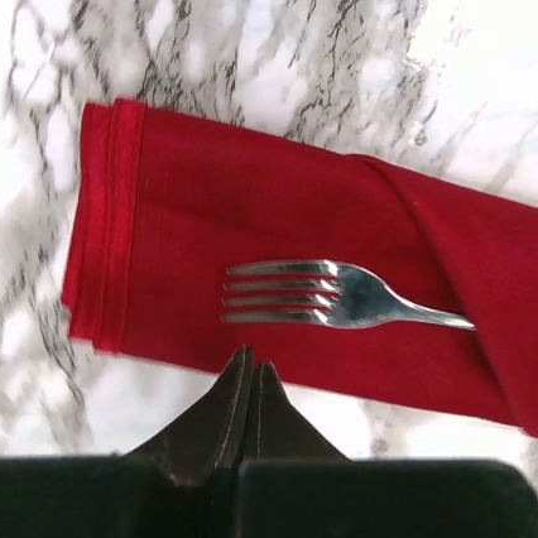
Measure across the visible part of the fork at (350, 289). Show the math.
Real size ≈ 2.3 cm
Opposite edges: (348, 329), (352, 264)
Apparent size = sqrt((352 - 348)^2 + (329 - 264)^2) = 65 px
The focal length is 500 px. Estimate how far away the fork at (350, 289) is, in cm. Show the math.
Distance from the camera = focal length * real size / apparent size = 500 * 2.3 / 65 = 17.7 cm
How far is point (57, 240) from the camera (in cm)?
15.9
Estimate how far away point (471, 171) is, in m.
0.16
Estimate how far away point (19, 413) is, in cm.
18.7
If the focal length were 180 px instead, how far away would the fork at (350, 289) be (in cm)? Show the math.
Distance from the camera = focal length * real size / apparent size = 180 * 2.3 / 65 = 6.4 cm
